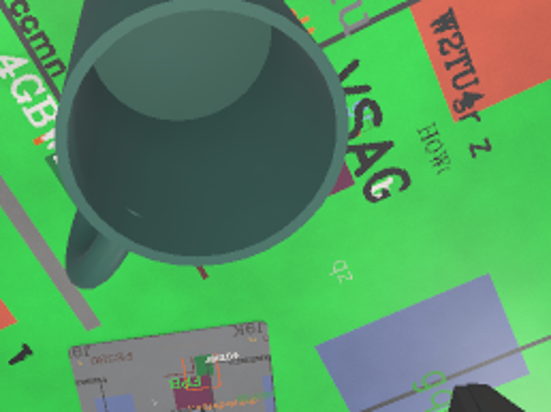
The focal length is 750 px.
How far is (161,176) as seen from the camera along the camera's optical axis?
23.0 centimetres

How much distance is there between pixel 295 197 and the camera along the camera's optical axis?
20.0cm

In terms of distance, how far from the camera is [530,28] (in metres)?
0.284

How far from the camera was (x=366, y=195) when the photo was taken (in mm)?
306

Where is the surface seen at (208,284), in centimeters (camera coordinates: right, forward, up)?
(-2.8, 31.5, -3.3)

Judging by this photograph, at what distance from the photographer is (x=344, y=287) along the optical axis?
0.327 meters

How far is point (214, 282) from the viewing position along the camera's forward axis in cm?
31.5

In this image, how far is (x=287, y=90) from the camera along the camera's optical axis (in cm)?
23.5

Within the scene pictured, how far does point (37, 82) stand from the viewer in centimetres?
25.9
